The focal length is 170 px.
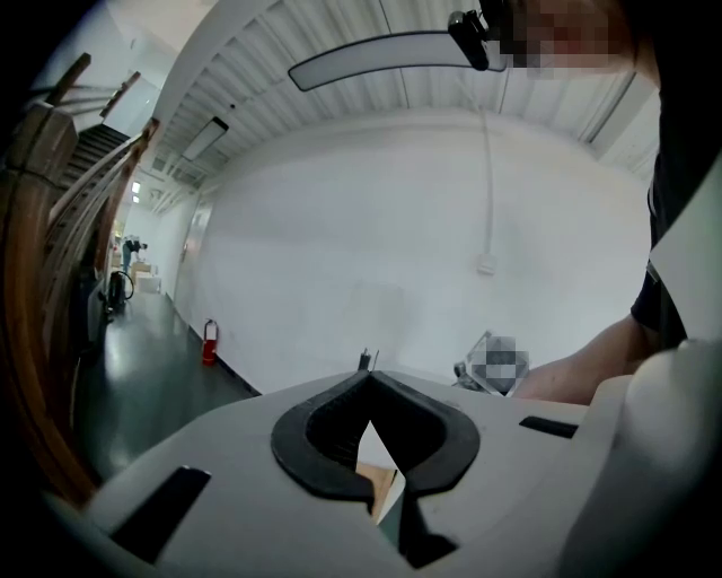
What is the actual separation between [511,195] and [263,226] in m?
1.786

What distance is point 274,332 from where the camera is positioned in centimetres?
111.3

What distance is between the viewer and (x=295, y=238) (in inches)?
45.15

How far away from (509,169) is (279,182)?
1769 mm

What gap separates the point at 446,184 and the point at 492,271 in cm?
55.0

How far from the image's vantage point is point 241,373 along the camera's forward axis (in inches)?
47.31

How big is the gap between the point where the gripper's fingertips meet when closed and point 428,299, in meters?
0.765

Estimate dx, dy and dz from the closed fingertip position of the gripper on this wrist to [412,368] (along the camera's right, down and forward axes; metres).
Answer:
(0.222, 0.351, 0.684)

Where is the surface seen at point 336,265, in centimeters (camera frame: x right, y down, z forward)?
(-17.5, -13.1, 100.3)

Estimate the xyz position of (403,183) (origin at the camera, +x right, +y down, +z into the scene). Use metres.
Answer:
(0.222, -0.627, 0.923)

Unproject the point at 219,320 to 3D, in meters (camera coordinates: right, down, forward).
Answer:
(-1.473, 0.324, 1.395)

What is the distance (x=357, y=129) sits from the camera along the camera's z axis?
1.106 meters

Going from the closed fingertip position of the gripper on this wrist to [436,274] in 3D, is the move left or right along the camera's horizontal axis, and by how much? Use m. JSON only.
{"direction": "right", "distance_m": 0.338}

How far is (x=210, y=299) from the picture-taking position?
150.6 cm

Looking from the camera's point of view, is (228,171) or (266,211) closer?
(266,211)

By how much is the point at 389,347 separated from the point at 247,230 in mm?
1584

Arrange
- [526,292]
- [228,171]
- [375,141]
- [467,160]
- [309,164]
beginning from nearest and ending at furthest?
[526,292] → [467,160] → [375,141] → [309,164] → [228,171]

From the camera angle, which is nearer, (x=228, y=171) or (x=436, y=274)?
(x=436, y=274)

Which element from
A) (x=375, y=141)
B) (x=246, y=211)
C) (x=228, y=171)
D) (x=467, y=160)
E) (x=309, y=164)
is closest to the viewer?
(x=467, y=160)

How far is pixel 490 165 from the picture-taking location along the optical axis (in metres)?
0.756

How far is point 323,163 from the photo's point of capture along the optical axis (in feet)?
3.814

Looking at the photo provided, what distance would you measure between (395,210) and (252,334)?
4.520 ft

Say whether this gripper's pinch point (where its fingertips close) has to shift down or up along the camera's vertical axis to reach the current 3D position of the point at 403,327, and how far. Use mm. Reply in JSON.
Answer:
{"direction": "down", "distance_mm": 149}

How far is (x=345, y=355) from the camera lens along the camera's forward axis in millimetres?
920

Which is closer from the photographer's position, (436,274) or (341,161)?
(436,274)

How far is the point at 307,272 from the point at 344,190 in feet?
1.990

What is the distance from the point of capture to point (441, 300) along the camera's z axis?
31.18 inches
